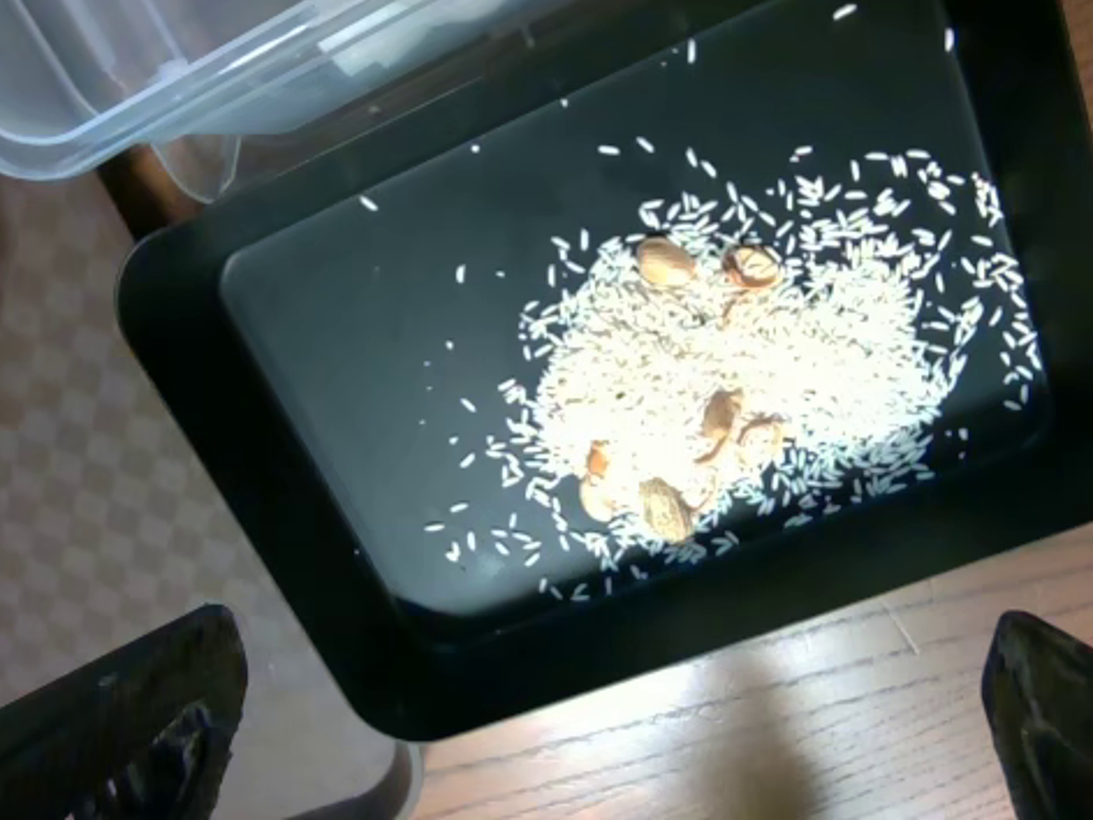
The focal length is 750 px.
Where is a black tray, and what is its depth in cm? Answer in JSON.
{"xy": [334, 427], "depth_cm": 26.8}
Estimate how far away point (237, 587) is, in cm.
28.8
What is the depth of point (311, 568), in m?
0.257
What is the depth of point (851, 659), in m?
0.291
